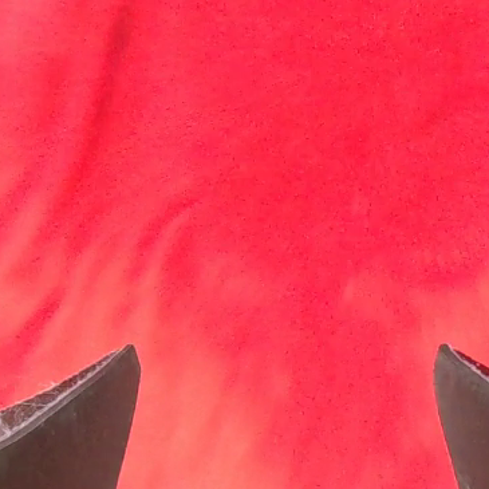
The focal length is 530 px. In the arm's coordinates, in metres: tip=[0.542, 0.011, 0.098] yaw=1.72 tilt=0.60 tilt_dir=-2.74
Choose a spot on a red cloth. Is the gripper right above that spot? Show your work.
Red cloth: pixel (283, 180)
Where the gripper would land: (313, 291)
Error right in the image: about -0.011 m
Error up in the image: about 0.045 m
Image right, in the arm's axes = (cos(yaw), sin(yaw)) = (cos(1.72), sin(1.72)) = (-0.149, 0.989)
Image up, in the arm's axes = (-sin(yaw), cos(yaw)) = (-0.989, -0.149)
Move = error right * image right + error up * image up = -0.011 * (-0.149, 0.989) + 0.045 * (-0.989, -0.149) = (-0.043, -0.018) m
New position = tip + move = (0.542, 0.011) + (-0.043, -0.018) = (0.499, -0.007) m
Distance to move = sqrt((-0.043)^2 + (-0.018)^2) = 0.047 m
Lined up (within 0.02 m)? 0.047 >= 0.02, so no
